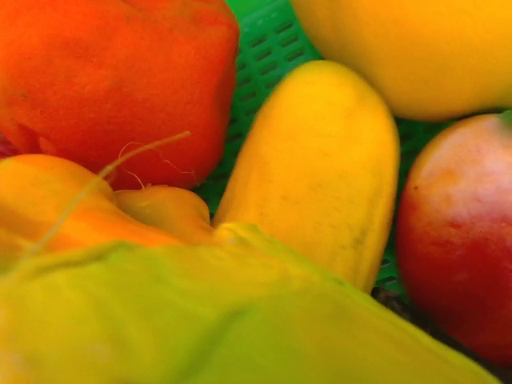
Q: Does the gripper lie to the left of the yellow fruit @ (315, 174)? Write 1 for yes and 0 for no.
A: 1
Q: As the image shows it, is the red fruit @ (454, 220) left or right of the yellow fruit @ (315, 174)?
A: Right
